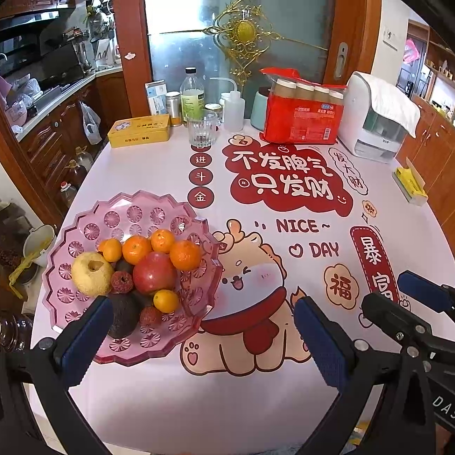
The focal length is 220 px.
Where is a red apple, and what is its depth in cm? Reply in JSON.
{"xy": [154, 273], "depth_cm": 27.9}
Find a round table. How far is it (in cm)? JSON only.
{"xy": [168, 403], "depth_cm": 23.3}
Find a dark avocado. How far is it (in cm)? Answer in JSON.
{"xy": [124, 317], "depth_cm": 23.3}
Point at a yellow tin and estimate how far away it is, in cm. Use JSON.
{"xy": [140, 130], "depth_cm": 54.4}
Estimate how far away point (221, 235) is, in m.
0.391
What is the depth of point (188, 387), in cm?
24.7
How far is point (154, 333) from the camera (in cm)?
26.1
